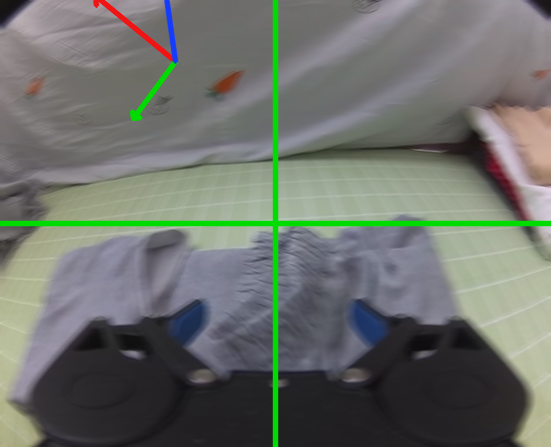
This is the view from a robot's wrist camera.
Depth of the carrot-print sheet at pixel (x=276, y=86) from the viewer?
354 millimeters
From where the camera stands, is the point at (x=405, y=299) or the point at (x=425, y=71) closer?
the point at (x=405, y=299)
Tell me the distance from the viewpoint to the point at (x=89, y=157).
449 millimeters
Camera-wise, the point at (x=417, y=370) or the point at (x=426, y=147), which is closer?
the point at (x=417, y=370)
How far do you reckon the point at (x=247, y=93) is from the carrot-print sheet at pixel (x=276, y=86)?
49 millimeters
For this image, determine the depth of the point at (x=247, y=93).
369 millimeters
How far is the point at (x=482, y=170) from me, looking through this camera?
388 millimeters
